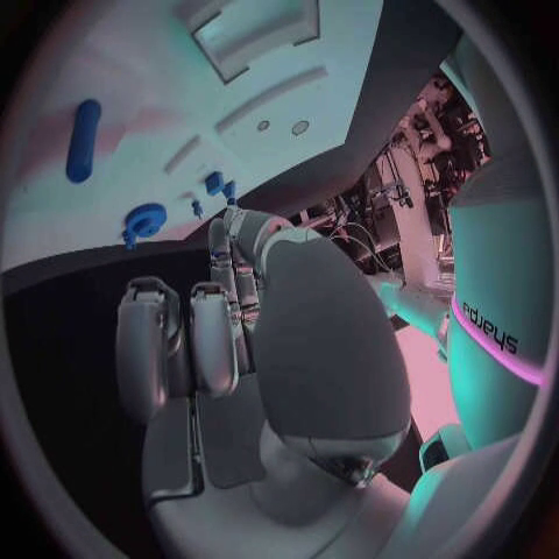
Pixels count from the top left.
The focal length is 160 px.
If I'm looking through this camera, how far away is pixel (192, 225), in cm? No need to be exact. 30 centimetres
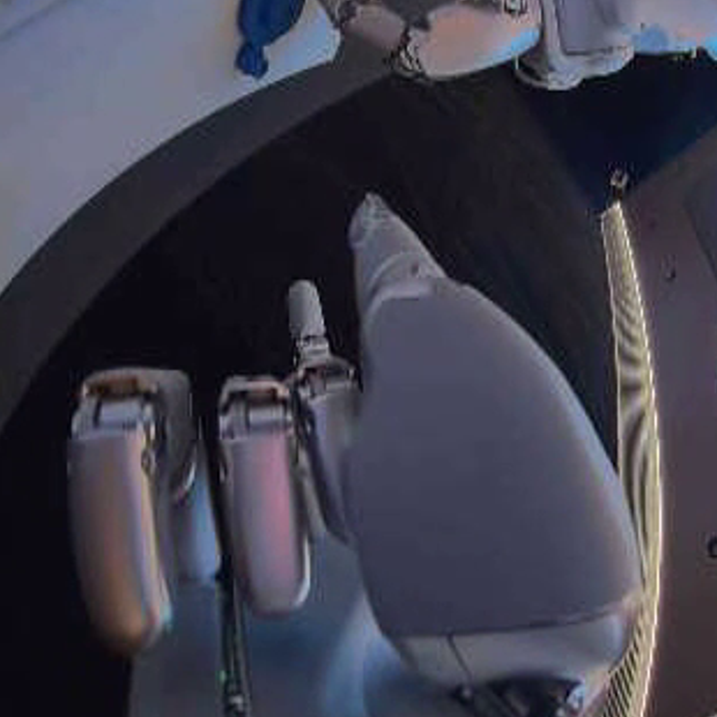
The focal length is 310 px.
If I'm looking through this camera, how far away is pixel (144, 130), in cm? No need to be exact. 16 centimetres
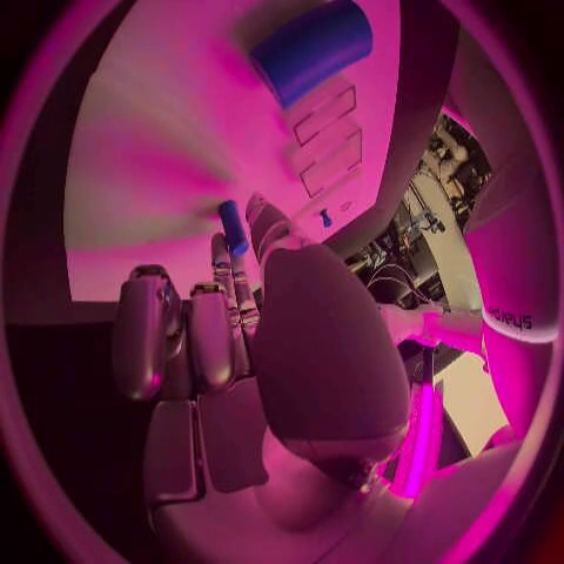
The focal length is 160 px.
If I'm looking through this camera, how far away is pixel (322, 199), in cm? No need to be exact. 19 centimetres
